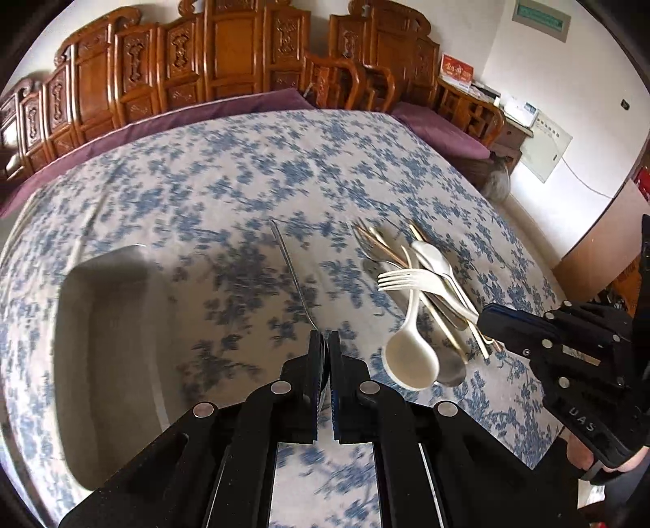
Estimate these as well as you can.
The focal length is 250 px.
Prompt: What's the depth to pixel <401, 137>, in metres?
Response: Approximately 0.504 metres.

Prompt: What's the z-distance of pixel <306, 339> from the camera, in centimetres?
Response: Approximately 21.5 centimetres.

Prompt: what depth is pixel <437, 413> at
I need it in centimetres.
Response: Approximately 6.3 centimetres.

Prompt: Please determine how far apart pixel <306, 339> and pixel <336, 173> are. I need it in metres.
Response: Approximately 0.264 metres.

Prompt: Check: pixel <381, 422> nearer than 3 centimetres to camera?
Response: No.

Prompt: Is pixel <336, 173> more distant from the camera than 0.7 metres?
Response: No.

